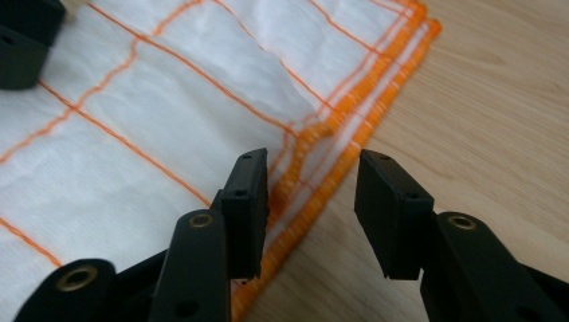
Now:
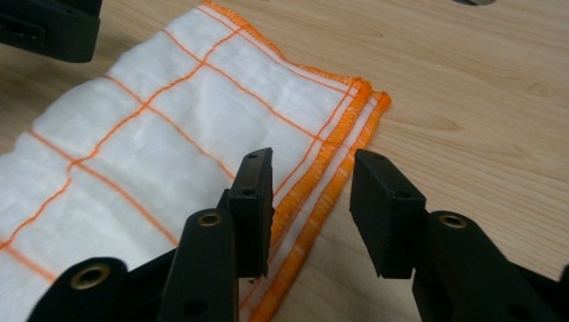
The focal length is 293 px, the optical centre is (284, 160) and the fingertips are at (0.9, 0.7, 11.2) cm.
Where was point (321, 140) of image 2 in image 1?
[377, 53]
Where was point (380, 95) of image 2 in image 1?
[432, 23]
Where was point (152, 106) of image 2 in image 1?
out of view
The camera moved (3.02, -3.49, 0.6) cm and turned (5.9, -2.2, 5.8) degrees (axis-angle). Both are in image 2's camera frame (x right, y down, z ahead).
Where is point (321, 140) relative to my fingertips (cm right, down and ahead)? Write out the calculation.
In image 1: (377, 53)
Lens distortion: small
Without the rotation = (377, 53) rotated by (-5.9, 2.2, -5.8) degrees = (377, 76)
Disparity in y = 76 - 140 = -64 px
Pixels from centre = 76 - 160 = -84 px
Depth = (focal length * move down - pixels from centre * move ahead) / disparity = (293 * (-3.49) - (-84) * 0.6) / (-64) = (-1022.57 - (-50.4)) / (-64) = -972.17 / (-64) = 15.2 cm
Right of the camera = (x - centre x) * depth / focal length = (321 - 284) * 15.2 / 293 = 1.9 cm
Down from the camera = (y - centre y) * depth / focal length = (140 - 160) * 15.2 / 293 = -1.0 cm
From the fingertips = (right, down, depth) - fingertips = (1.9, -1.0, 15.2) - (0.9, 0.7, 11.2) = (1.0, -1.7, 4.0) cm
Between the fingers? no
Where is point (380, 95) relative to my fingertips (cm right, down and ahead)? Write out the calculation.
In image 1: (432, 23)
Lens distortion: small
Without the rotation = (432, 23) rotated by (-5.9, 2.2, -5.8) degrees = (427, 42)
Disparity in y = 42 - 95 = -53 px
Pixels from centre = 42 - 160 = -118 px
Depth = (focal length * move down - pixels from centre * move ahead) / disparity = (293 * (-3.49) - (-118) * 0.6) / (-53) = (-1022.57 - (-70.8)) / (-53) = -951.77 / (-53) = 18.0 cm
Right of the camera = (x - centre x) * depth / focal length = (380 - 284) * 18.0 / 293 = 5.9 cm
Down from the camera = (y - centre y) * depth / focal length = (95 - 160) * 18.0 / 293 = -4.0 cm
From the fingertips = (right, down, depth) - fingertips = (5.9, -4.0, 18.0) - (0.9, 0.7, 11.2) = (5.0, -4.7, 6.8) cm
Between the fingers? no
